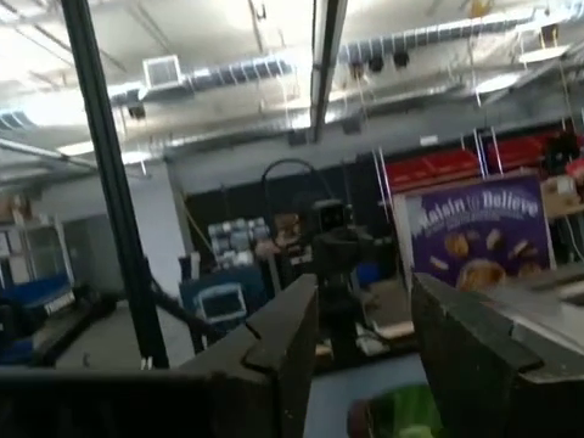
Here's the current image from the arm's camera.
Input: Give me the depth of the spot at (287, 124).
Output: 4.63m.
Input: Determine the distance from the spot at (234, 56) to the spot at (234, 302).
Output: 2.59m.
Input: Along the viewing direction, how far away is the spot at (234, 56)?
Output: 4.09m.
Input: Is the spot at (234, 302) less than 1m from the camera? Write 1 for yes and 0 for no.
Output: 0
